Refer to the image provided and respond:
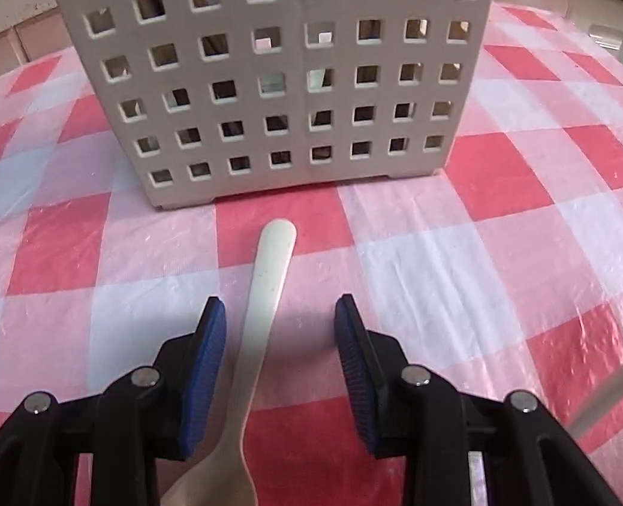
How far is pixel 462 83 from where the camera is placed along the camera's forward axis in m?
0.125

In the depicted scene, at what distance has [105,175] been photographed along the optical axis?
17.7cm

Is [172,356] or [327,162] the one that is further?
[327,162]

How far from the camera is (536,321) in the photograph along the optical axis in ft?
0.427

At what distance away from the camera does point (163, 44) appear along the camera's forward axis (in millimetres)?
95

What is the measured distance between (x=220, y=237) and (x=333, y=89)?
0.077 m

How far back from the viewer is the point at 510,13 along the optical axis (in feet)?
1.048

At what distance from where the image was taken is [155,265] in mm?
146

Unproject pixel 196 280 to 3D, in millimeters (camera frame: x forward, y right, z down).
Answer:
(143, -45, 11)

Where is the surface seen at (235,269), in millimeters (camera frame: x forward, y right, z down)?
(146, -30, 7)

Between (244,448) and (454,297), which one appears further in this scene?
(454,297)

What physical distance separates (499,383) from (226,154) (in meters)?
0.137

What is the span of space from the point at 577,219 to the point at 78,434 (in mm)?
219

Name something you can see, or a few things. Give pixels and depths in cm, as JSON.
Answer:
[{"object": "white perforated caddy", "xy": [264, 50], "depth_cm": 10.5}, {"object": "cream spoon", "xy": [249, 362], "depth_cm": 12.4}]

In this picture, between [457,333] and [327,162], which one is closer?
[457,333]

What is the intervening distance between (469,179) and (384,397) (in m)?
0.133

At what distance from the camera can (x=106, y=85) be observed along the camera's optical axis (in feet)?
0.333

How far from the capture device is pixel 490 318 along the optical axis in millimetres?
132
